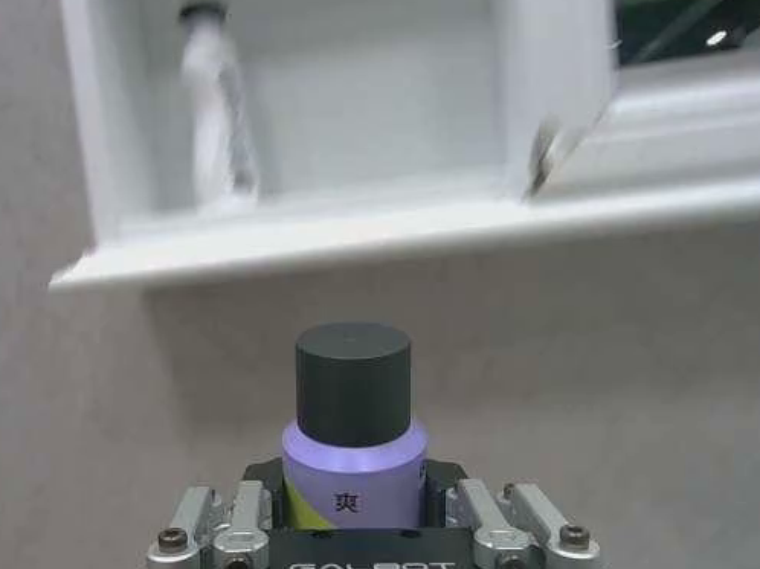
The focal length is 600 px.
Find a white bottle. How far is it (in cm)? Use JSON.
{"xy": [212, 119], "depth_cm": 38.4}
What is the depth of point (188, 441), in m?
0.474
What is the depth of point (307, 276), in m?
0.451
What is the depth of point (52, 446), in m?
0.488
